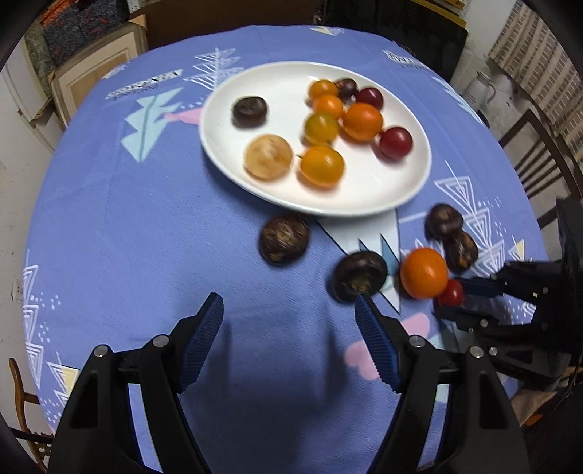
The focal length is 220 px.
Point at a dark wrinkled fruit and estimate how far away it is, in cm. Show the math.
Pixel: (284, 239)
Edge pixels: (259, 239), (309, 239)
Size in the image = 309 - 259 = 50 px
Real size ~ 3.8 cm
Distance from the camera = focal length * real size / size in the image = 220 * 3.8 / 50 = 16.7 cm
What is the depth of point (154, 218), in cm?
18.8
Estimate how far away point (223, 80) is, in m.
0.279
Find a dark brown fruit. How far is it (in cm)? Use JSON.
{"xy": [462, 252], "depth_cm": 17.4}
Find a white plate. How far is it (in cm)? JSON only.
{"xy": [373, 185], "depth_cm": 20.8}
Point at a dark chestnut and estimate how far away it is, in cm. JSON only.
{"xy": [361, 272], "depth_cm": 15.3}
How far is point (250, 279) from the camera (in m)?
0.174
